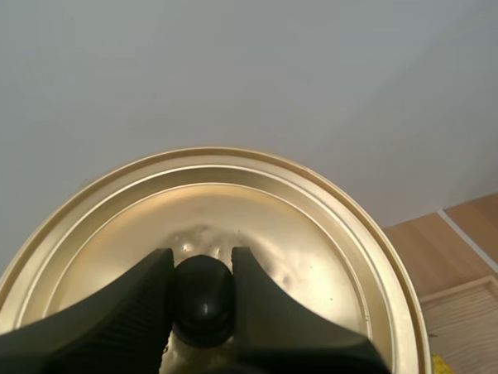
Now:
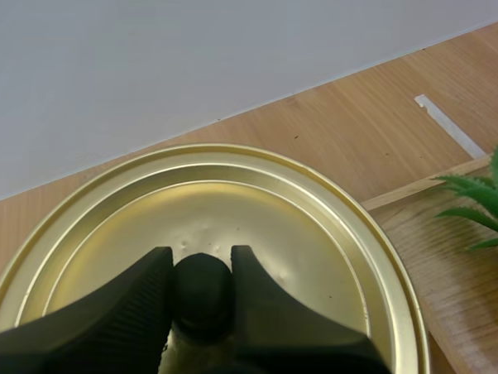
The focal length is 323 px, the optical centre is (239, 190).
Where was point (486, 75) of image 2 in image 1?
[419, 252]
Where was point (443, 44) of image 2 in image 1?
[397, 228]
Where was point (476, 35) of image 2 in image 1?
[416, 224]
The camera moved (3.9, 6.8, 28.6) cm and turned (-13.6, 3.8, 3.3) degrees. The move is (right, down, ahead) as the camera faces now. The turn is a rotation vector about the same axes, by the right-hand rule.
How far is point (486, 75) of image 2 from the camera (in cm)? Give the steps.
Match in image 1: (419, 252)
Lens distortion: small
With the camera's turn undone = (419, 252) rotated by (13.6, -3.8, -3.3) degrees = (391, 164)
Disparity in x = 391 - 486 = -95 px
Pixels from centre = 391 - 239 = 152 px
Depth = (focal length * move right - pixels from centre * move ahead) / disparity = (323 * 3.9 - 152 * 28.6) / (-95) = (1259.7 - 4347.2) / (-95) = -3087.5 / (-95) = 32.5 cm
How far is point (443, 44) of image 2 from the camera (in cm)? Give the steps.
Match in image 1: (397, 228)
Lens distortion: small
With the camera's turn undone = (397, 228) rotated by (13.6, -3.8, -3.3) degrees = (371, 143)
Disparity in y = 143 - 44 = 99 px
Pixels from centre = 143 - 190 = -47 px
Depth = (focal length * move down - pixels from centre * move ahead) / disparity = (323 * 6.8 - (-47) * 28.6) / 99 = (2196.4 - (-1344.2)) / 99 = 3540.6 / 99 = 35.8 cm
